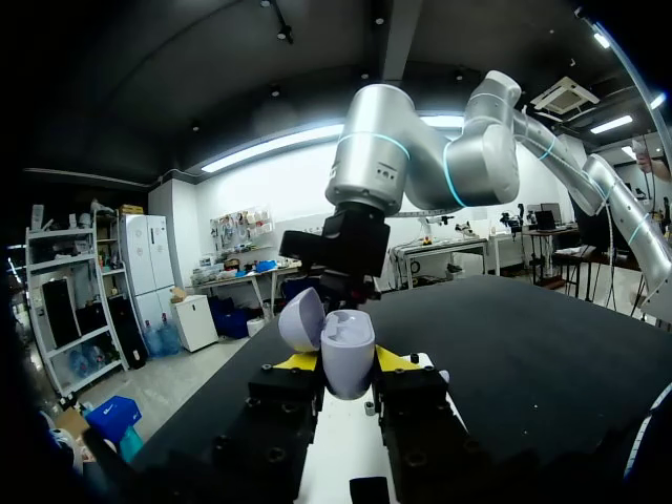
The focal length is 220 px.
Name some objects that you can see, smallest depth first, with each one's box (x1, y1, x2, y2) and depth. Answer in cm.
- white cabinet: [171, 295, 218, 352]; 205.3 cm
- white workbench: [395, 238, 488, 289]; 223.0 cm
- white workbench: [193, 267, 299, 316]; 256.6 cm

